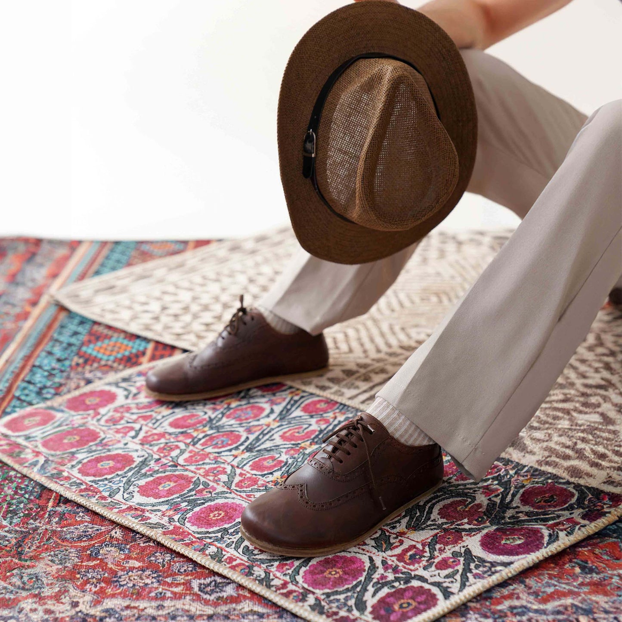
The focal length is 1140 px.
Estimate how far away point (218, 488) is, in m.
1.403
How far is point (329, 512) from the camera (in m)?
1.254
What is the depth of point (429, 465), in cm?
132.0
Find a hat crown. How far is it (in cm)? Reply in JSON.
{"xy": [384, 147], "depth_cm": 140.6}
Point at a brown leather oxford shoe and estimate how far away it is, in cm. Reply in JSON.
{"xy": [342, 493], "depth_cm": 126.3}
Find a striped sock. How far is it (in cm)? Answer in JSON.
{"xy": [398, 424], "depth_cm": 128.9}
